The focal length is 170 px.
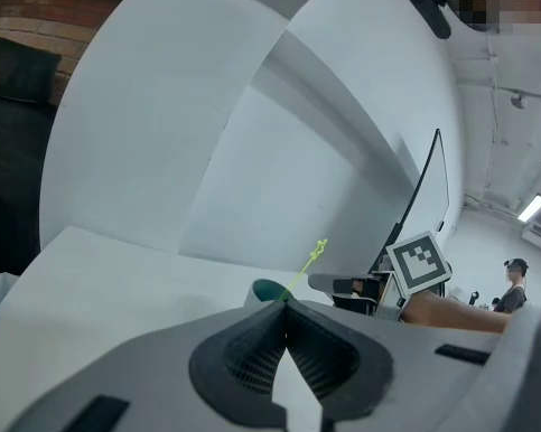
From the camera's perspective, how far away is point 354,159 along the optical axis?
2.687 feet

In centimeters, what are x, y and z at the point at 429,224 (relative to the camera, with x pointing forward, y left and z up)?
(99.1, -121.6, -5.9)

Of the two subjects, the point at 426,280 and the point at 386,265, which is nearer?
the point at 426,280

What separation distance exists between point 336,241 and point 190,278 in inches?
34.19

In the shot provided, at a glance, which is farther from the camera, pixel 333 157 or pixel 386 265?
pixel 333 157

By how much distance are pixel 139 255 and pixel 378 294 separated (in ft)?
1.583

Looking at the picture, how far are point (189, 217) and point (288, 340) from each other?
0.585 m

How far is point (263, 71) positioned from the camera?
0.499 meters

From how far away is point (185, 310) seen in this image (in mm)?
281

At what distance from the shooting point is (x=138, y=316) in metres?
0.217

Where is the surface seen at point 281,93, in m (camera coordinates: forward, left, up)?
(0.556, -0.037, 0.462)

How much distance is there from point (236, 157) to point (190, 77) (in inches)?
12.08

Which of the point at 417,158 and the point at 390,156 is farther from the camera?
the point at 417,158

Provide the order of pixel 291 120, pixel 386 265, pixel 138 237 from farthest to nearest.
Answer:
pixel 291 120 → pixel 138 237 → pixel 386 265

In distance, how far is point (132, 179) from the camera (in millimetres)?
327

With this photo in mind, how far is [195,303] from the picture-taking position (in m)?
0.310

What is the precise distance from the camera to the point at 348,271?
1212 mm

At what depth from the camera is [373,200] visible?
3.350 feet

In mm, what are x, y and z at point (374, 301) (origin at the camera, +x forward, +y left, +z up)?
(183, -135, -112)

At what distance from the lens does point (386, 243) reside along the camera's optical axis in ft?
2.290

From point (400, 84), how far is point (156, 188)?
1118 millimetres

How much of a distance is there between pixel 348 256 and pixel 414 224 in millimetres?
501

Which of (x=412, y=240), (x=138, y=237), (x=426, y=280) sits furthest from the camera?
(x=138, y=237)
